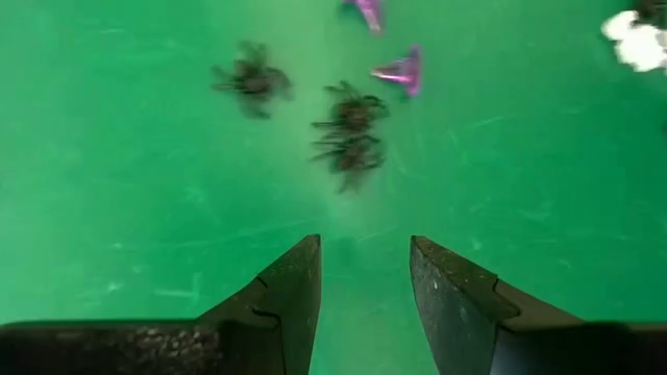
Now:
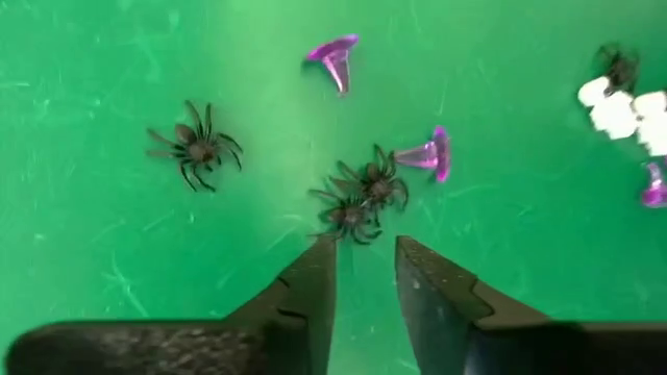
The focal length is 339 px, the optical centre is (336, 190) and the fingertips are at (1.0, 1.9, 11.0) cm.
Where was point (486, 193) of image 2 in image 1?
[510, 123]
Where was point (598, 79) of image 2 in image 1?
[625, 12]
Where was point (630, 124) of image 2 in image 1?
[656, 56]
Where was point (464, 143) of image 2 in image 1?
[483, 76]
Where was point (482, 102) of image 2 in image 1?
[502, 39]
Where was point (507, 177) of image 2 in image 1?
[528, 109]
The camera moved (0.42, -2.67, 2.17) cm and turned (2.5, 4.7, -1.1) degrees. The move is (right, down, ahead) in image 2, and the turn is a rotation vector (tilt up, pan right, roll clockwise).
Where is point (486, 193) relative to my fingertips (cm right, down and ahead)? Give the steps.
Same point in image 1: (510, 123)
Lens distortion: small
Corrected for the turn = (510, 123) rotated by (-2.5, -4.7, 1.1) degrees = (476, 143)
Parallax in y = 143 - 193 = -50 px
Pixels from centre = 143 - 190 = -47 px
Depth = (focal length * move down - pixels from centre * move ahead) / parallax = (339 * (-2.67) - (-47) * 2.17) / (-50) = (-905.13 - (-101.99)) / (-50) = -803.14 / (-50) = 16.1 cm
Right of the camera = (x - centre x) * depth / focal length = (486 - 336) * 16.1 / 339 = 7.1 cm
Down from the camera = (y - centre y) * depth / focal length = (193 - 190) * 16.1 / 339 = 0.1 cm
From the fingertips = (right, down, depth) - fingertips = (7.1, 0.1, 16.1) - (1.0, 1.9, 11.0) = (6.1, -1.8, 5.1) cm
If I closed now, would that point be between the fingertips? no
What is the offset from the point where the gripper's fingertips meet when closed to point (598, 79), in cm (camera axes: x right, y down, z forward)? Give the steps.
Same point in image 1: (625, 12)
Lens distortion: small
Corrected for the turn = (625, 12) rotated by (-2.5, -4.7, 1.1) degrees = (578, 46)
Parallax in y = 46 - 79 = -33 px
Pixels from centre = 46 - 190 = -144 px
Depth = (focal length * move down - pixels from centre * move ahead) / parallax = (339 * (-2.67) - (-144) * 2.17) / (-33) = (-905.13 - (-312.48)) / (-33) = -592.65 / (-33) = 18.0 cm
Right of the camera ≈ 14.2 cm
Down from the camera ≈ -6.0 cm
From the fingertips = (right, down, depth) - fingertips = (14.2, -6.0, 18.0) - (1.0, 1.9, 11.0) = (13.2, -7.9, 7.0) cm
If I closed now, would that point be between the fingertips? no
